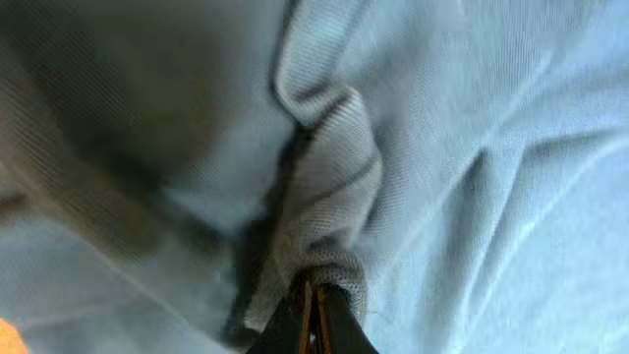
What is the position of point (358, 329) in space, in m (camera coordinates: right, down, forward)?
(0.008, 0.030, 0.062)

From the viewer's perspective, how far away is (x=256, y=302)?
165mm

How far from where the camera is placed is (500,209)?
188 millimetres

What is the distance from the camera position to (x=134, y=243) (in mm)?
138

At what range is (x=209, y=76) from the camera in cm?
12.7

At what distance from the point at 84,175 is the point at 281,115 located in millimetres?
84

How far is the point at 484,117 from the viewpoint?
15.8 centimetres

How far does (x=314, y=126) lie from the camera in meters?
0.139

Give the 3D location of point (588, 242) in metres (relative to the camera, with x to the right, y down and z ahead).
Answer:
(0.192, 0.046, 0.223)

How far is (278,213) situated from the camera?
0.151m

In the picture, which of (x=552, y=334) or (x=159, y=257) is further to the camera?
(x=552, y=334)

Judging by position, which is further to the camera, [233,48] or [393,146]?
[393,146]

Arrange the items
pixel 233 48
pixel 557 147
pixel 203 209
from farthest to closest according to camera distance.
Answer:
pixel 557 147 > pixel 203 209 > pixel 233 48

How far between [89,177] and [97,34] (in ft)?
0.182

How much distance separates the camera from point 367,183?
14.6 centimetres

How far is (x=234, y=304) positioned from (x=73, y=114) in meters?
0.111

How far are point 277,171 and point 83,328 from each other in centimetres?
12.6
